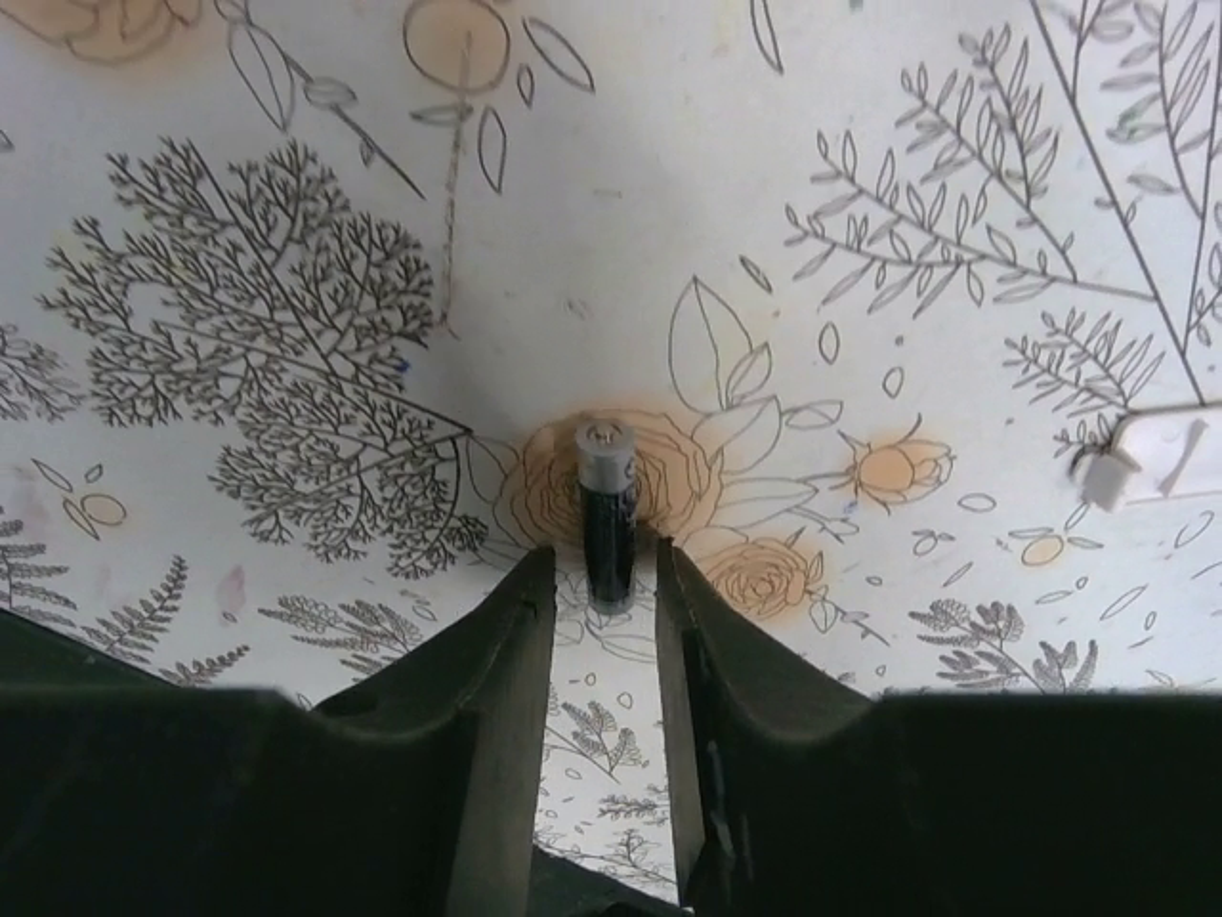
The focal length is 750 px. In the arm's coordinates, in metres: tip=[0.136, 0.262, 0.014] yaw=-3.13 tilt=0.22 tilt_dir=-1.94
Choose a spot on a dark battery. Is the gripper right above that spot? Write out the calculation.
Dark battery: at (606, 501)
Where the gripper would land: (604, 563)
Offset right in the image ~ 0.000 m
Offset up in the image ~ 0.019 m
Image right, in the arm's axes = (cos(yaw), sin(yaw)) = (cos(-3.13), sin(-3.13)) = (-1.000, -0.012)
Image up, in the arm's axes = (-sin(yaw), cos(yaw)) = (0.012, -1.000)
Move = offset right * image right + offset up * image up = 0.000 * (-1.000, -0.012) + 0.019 * (0.012, -1.000) = (0.000, -0.019) m
New position = tip + move = (0.136, 0.262) + (0.000, -0.019) = (0.136, 0.243) m
Distance to move = sqrt(0.000**2 + (-0.019)**2) = 0.019 m
Lined up (within 0.02 m)? 0.019 < 0.02, so yes
